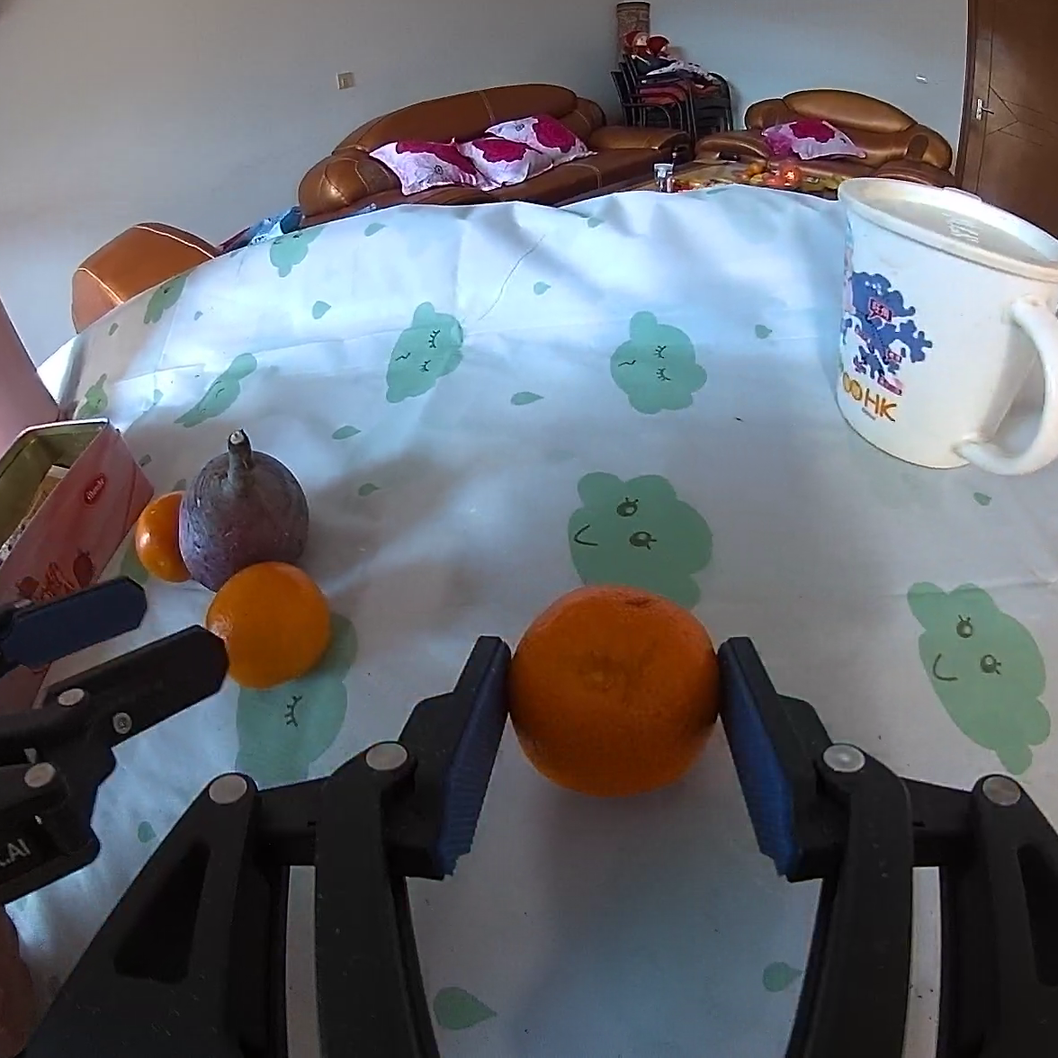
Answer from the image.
A grasp on the larger orange at pixel (615, 669) requires a jaw opening of about 4 cm.
The z-distance from the camera to the white cartoon mug is 14 cm.
The z-distance from the camera to the larger dark fruit is 15 cm.
